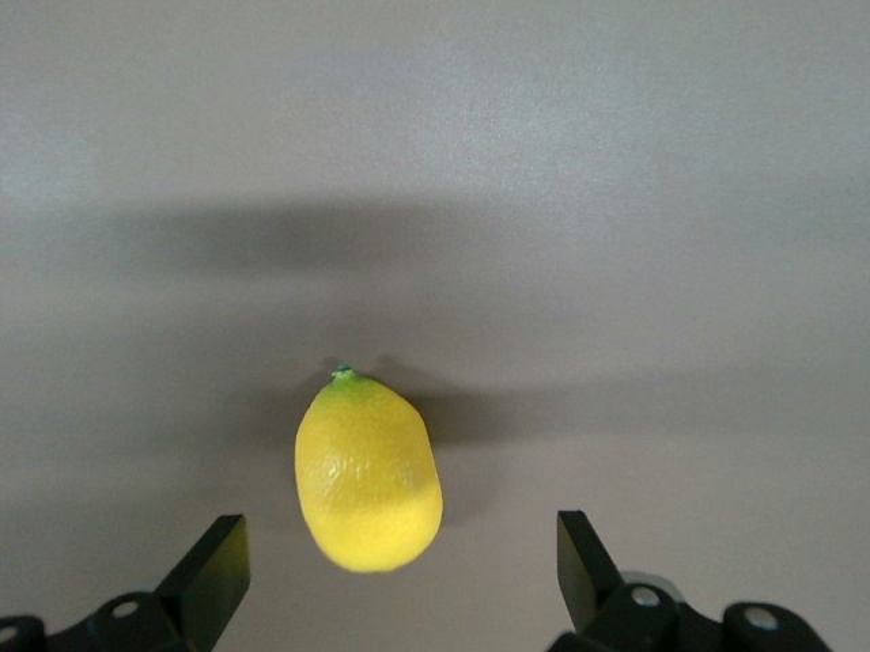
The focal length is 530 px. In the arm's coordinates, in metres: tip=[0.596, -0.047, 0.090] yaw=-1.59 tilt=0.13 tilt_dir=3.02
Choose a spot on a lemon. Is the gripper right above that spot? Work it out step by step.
Lemon: pixel (367, 476)
Spot straight below the gripper: (412, 438)
Error right in the image ≈ -0.018 m
Error up in the image ≈ -0.008 m
Image right, in the arm's axes = (cos(yaw), sin(yaw)) = (cos(-1.59), sin(-1.59)) = (-0.019, -1.000)
Image up, in the arm's axes = (-sin(yaw), cos(yaw)) = (1.000, -0.019)
Move = error right × image right + error up × image up = -0.018 × (-0.019, -1.000) + (-0.008) × (1.000, -0.019) = (-0.008, 0.018) m
Goal = tip + move = (0.596, -0.047) + (-0.008, 0.018) = (0.588, -0.029) m
Distance to move = √((-0.008)² + 0.018²) = 0.01970 m
Lined up (within 0.02 m)? 0.01970 < 0.02, so yes
